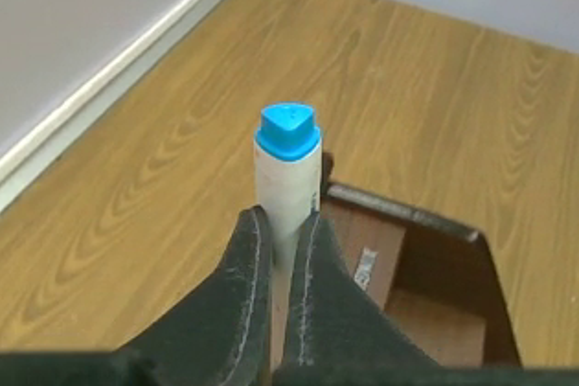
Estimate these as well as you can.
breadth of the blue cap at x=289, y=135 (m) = 0.012
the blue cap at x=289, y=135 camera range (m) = 0.137
